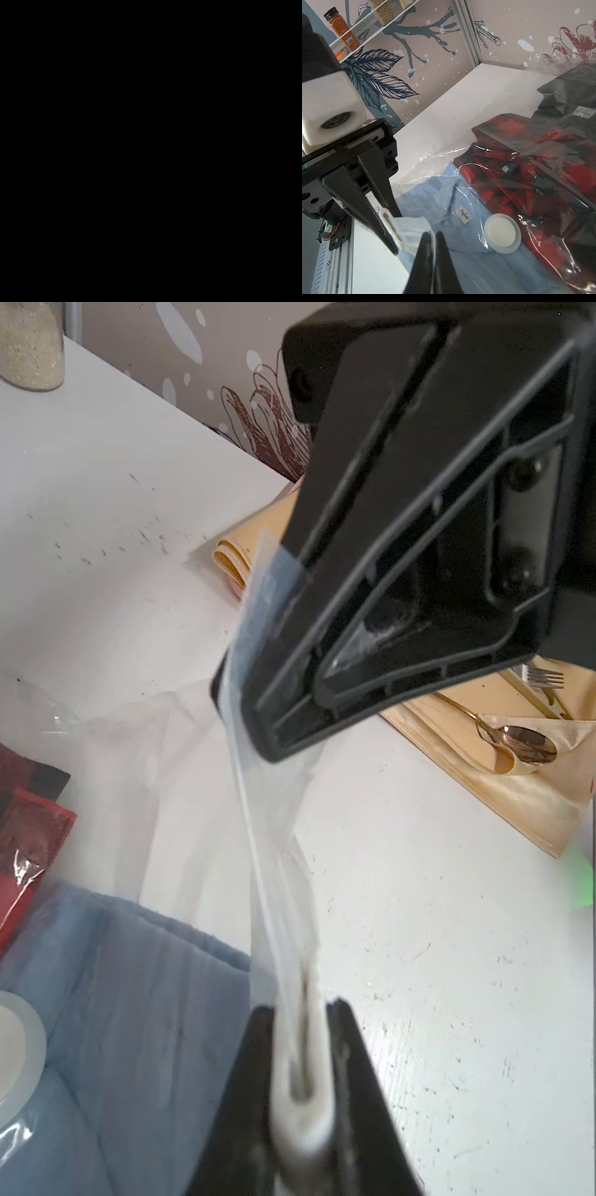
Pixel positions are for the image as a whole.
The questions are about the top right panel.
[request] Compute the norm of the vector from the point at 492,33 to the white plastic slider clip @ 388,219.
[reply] 0.722 m
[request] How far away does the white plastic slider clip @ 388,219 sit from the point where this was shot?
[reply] 0.121 m
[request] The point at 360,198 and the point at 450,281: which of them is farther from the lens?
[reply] the point at 360,198
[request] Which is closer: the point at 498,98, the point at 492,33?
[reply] the point at 498,98
